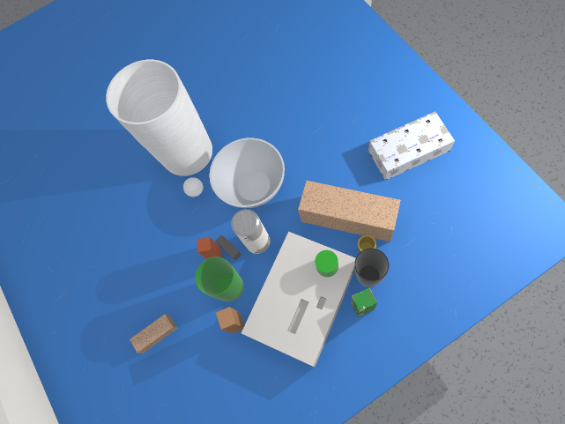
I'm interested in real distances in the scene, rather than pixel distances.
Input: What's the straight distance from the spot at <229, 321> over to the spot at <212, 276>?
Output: 12.3 cm
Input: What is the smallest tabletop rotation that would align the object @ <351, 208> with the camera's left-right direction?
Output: 16°
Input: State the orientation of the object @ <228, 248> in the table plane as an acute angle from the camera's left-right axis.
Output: 45°
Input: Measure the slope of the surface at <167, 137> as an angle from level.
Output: 88°
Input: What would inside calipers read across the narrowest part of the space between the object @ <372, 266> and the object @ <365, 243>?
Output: 1.2 cm
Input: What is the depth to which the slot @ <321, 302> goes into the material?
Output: 1.0 cm
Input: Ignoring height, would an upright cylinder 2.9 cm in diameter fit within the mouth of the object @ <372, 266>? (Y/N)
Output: Y
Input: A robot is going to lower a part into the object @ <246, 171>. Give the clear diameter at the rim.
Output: 15.1 cm
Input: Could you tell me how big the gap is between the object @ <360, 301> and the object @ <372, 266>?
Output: 1.0 cm
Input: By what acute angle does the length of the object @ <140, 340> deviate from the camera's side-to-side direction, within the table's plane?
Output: 35°
